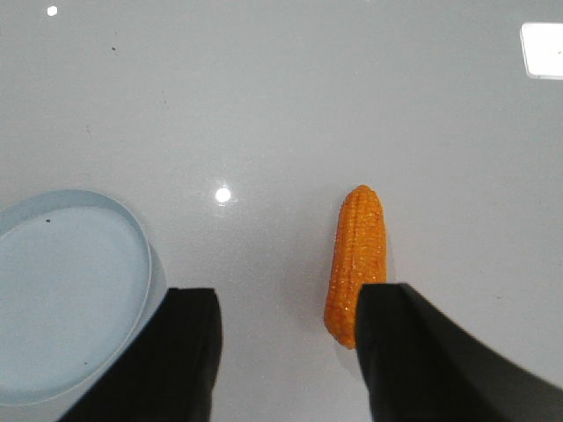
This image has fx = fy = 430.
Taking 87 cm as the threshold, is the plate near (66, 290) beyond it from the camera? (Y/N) N
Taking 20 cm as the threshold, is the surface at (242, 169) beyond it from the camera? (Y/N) Y
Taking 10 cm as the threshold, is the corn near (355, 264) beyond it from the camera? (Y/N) Y
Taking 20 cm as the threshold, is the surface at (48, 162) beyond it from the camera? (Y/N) Y
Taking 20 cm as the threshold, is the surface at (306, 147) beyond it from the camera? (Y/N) Y
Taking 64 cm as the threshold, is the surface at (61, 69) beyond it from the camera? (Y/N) N
